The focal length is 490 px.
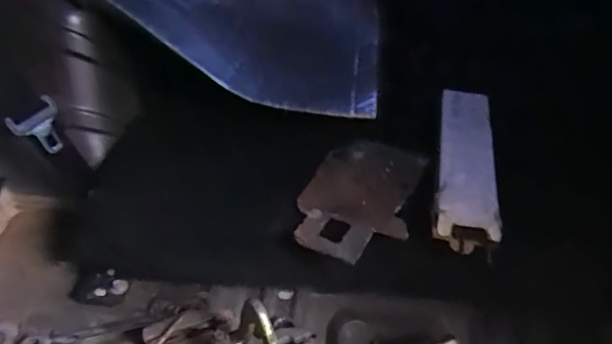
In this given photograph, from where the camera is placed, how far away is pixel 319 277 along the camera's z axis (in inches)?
29.02

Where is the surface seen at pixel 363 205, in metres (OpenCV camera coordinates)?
(0.084, 0.049, 0.711)

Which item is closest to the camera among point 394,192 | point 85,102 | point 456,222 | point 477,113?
point 456,222

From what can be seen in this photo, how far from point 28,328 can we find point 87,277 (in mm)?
106

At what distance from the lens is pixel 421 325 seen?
67.1 cm

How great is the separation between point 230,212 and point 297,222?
0.137m

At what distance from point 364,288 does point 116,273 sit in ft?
1.307

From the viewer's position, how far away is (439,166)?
2.340 feet

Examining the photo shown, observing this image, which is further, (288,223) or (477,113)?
(477,113)

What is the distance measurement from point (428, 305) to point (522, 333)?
0.128 m

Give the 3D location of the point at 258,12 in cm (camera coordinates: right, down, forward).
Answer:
(-12.2, -41.1, 125.3)

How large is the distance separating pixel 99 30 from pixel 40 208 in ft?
1.140

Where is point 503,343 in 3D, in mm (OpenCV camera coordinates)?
(268, 232, 657)

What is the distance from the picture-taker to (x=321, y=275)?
2.418 ft

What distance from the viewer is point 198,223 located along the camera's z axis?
80.8cm

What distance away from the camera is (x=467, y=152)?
2.426ft

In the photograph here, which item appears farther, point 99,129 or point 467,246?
point 99,129

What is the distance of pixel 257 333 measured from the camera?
65.7cm

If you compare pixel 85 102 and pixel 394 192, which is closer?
pixel 394 192

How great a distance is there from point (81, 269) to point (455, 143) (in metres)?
0.643

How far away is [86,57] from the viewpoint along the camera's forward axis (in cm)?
81.3

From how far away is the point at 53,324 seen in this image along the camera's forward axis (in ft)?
2.416

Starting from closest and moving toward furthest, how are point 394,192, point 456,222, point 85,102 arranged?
point 456,222, point 394,192, point 85,102
